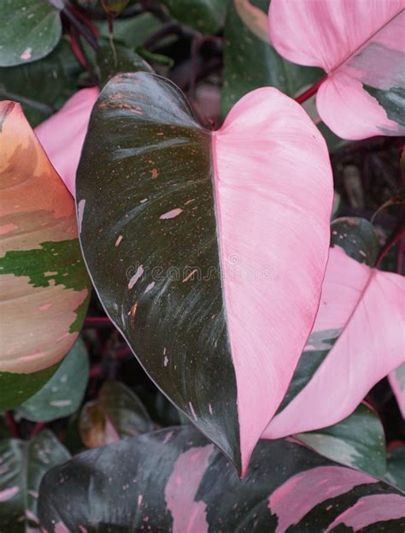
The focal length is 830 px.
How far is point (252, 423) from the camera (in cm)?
33.3
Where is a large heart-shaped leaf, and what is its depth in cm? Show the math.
Position in the image: (207, 244)
Edges: (169, 83), (244, 470)
Apparent span = sqrt((244 - 169)**2 + (470 - 83)**2) = 394 px
Real span ~ 17.0 cm
Distance from the camera = focal length * real span / apparent span = 830 * 17.0 / 394 = 35.8 cm
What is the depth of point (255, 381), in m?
0.34
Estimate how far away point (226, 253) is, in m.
0.35
